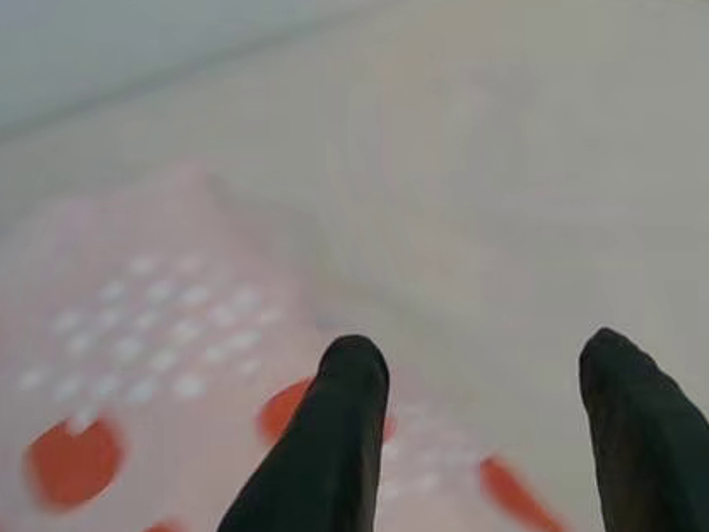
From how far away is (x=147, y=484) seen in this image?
1.084 ft

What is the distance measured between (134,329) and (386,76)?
55.4 centimetres

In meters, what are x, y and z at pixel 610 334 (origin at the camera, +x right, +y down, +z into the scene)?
(0.039, 0.010, 0.103)

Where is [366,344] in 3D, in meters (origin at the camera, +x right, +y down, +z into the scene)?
(0.002, 0.013, 0.114)

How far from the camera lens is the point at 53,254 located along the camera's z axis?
1.491ft

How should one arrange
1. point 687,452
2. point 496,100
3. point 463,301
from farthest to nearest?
point 496,100, point 463,301, point 687,452

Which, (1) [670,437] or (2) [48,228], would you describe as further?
(2) [48,228]

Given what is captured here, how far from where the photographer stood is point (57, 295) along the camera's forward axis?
427 millimetres

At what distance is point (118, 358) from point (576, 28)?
0.751 meters

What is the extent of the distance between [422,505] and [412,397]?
8.1 cm

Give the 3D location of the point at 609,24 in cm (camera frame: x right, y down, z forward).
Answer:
(34.0, -32.2, 88.8)

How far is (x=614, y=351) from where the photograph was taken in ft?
0.315

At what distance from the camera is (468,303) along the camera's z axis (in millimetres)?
575

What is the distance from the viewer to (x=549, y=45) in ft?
2.839

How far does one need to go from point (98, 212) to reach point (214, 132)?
1.173 ft

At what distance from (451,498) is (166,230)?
0.255 metres

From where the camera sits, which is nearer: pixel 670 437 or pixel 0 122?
pixel 670 437

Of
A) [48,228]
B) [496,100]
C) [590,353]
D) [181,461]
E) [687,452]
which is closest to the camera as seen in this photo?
[687,452]

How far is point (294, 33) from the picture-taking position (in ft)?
3.179

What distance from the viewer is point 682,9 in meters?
0.896

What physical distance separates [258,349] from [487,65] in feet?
1.937

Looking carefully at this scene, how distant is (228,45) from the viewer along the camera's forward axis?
94.6cm

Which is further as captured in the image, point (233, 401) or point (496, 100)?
point (496, 100)
